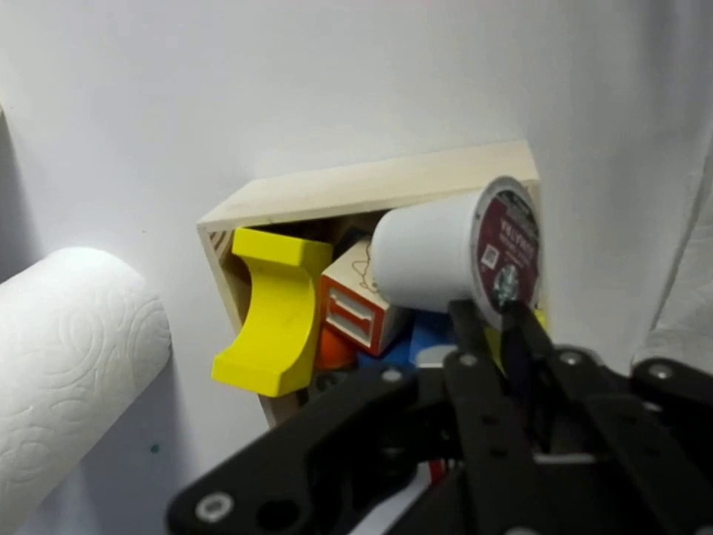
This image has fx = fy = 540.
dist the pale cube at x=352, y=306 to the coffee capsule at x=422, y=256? About 38 mm
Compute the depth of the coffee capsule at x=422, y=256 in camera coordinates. About 167 mm
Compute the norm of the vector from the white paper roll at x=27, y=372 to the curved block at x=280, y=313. About 113 mm
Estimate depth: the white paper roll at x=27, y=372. About 233 mm
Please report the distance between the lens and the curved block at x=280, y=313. About 205 mm
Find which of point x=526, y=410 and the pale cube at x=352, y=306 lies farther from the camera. The pale cube at x=352, y=306
